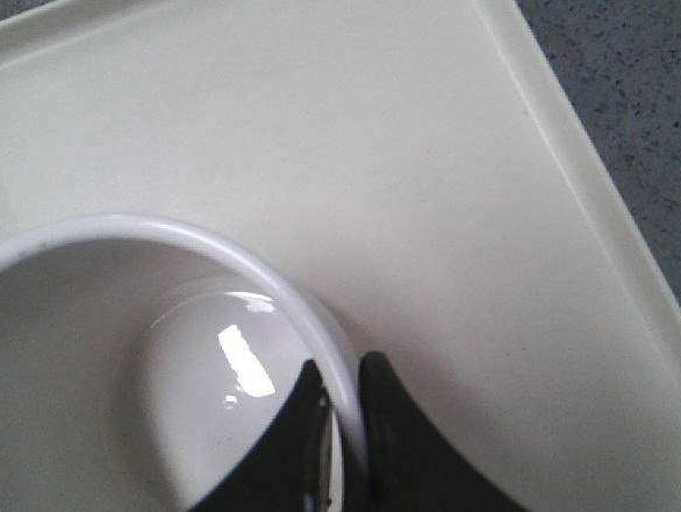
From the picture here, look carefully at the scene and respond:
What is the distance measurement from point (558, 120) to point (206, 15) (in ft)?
0.455

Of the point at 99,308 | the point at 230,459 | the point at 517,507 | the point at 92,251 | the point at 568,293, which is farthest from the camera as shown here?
the point at 568,293

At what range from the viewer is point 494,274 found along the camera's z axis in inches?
8.01

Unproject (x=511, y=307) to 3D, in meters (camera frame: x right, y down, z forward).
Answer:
(0.060, 0.018, 0.201)

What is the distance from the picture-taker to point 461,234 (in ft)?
0.675

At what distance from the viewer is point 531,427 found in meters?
0.195

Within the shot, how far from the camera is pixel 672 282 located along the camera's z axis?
20.4cm

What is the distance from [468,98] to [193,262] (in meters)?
0.124

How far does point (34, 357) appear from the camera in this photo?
0.472 feet

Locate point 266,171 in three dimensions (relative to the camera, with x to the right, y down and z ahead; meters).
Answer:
(-0.027, -0.031, 0.209)

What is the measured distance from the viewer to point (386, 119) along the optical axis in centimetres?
21.3

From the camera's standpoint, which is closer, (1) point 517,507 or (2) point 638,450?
(1) point 517,507

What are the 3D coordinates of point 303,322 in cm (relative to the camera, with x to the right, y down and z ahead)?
(-0.7, 1.2, 10.6)

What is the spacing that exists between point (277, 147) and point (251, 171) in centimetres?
1.3

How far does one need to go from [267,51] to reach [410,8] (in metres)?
0.058

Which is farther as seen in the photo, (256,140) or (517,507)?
(256,140)

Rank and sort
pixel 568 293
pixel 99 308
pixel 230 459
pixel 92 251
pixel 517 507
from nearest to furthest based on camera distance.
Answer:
1. pixel 517 507
2. pixel 92 251
3. pixel 99 308
4. pixel 230 459
5. pixel 568 293

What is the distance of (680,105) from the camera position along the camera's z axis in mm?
215

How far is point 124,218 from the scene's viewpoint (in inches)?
4.34

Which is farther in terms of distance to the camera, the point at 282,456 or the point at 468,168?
the point at 468,168

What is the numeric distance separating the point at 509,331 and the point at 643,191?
72 mm

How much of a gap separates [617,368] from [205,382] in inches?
5.44

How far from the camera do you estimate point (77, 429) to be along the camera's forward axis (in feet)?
0.523
